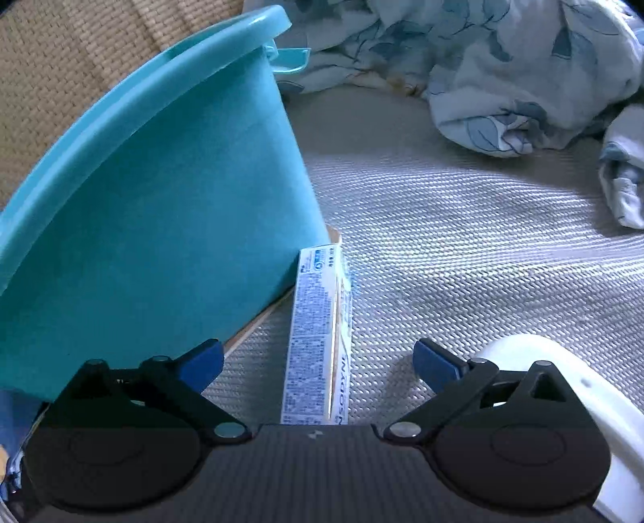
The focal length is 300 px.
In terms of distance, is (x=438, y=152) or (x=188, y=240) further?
(x=438, y=152)

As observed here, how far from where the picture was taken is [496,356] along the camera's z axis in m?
0.116

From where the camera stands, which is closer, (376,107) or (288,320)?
(288,320)

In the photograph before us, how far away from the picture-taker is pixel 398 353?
0.152 metres

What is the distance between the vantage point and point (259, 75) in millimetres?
99

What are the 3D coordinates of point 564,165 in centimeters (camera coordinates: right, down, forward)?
(20.1, -8.2, 17.4)

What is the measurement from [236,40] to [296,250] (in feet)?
0.399

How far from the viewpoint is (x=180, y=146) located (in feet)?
0.311

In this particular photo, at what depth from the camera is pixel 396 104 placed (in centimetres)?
26.6

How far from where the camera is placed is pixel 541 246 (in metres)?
0.149

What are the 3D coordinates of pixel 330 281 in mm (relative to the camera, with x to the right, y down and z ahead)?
(6, 8, 155)

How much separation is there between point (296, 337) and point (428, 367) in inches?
2.45

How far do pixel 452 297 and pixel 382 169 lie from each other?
0.124m

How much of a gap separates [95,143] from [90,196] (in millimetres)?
23

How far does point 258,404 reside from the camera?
161mm

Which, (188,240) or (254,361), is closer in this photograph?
(188,240)

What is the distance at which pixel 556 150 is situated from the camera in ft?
0.603
